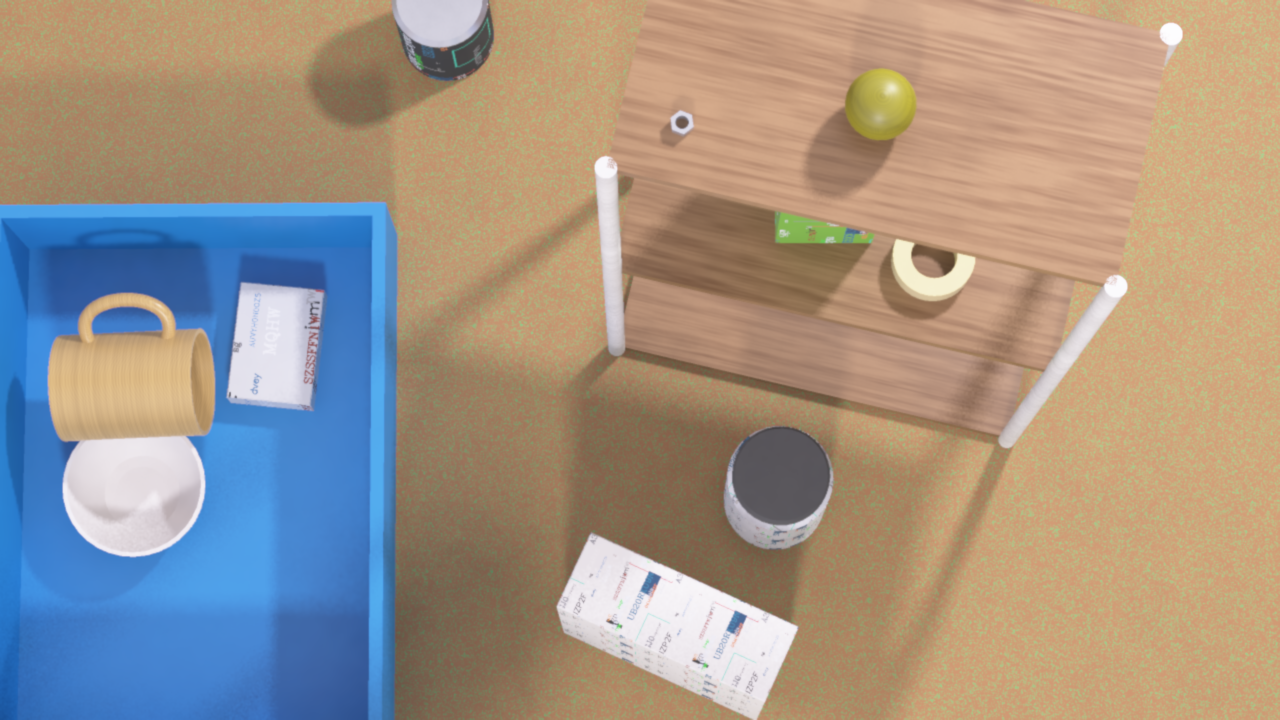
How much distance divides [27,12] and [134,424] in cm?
38.4

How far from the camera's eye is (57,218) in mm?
2511

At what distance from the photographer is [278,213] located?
2.507 metres

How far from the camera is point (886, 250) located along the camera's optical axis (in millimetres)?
2302

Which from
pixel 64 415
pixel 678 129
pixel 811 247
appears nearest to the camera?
pixel 678 129

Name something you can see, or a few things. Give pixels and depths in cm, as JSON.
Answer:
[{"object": "nut", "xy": [683, 116], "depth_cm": 200.0}]

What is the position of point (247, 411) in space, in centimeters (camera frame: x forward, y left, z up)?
(260.0, 30.7, -4.0)

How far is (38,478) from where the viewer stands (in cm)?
259.2

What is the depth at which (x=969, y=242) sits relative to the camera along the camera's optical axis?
1991 mm

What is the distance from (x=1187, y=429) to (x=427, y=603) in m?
0.608

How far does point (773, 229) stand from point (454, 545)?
0.435m

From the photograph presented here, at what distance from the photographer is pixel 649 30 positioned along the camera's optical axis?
6.609 feet

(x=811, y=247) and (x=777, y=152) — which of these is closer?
(x=777, y=152)

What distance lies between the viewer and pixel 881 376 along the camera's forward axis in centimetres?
259.5

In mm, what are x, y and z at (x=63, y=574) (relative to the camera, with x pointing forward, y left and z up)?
(2579, 447, -166)

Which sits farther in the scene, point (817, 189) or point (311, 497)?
point (311, 497)

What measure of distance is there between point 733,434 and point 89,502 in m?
0.502

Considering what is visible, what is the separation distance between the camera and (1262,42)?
2.651 meters
